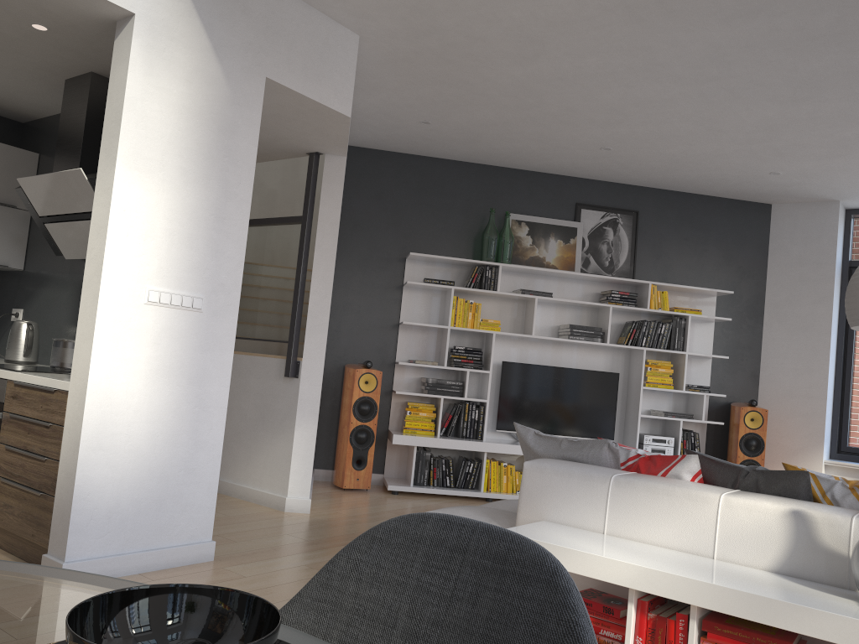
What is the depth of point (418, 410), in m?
6.522
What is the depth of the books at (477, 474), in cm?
646.2
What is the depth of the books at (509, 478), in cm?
644.7
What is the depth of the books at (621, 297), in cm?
681.6
